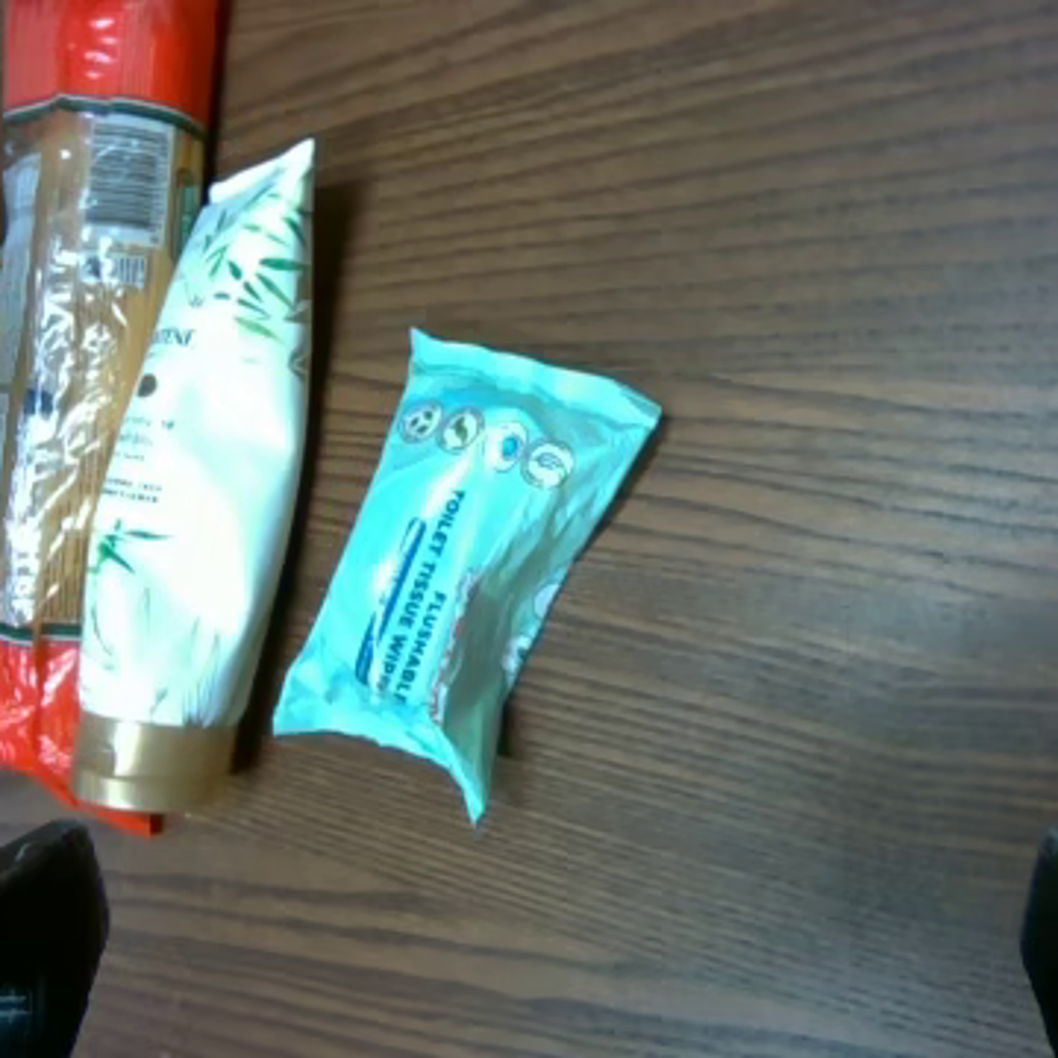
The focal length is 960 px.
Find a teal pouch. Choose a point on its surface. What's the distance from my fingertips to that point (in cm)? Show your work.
Where the fingertips would meet: at (555, 874), depth ≈ 9.5 cm
Teal pouch: at (518, 430), depth ≈ 26.3 cm
Ahead = object depth − fingertip depth = 26.3 − 9.5 = 16.8 cm
Right of the fingertips ≈ -1.1 cm
Down from the fingertips ≈ -6.1 cm
Total distance = √(ahead² + right² + down²) = √(16.8² + (-1.1)² + (-6.1)²) = 17.9 cm
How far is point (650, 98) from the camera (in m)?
0.281
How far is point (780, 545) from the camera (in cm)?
25.5
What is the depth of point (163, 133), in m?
0.329
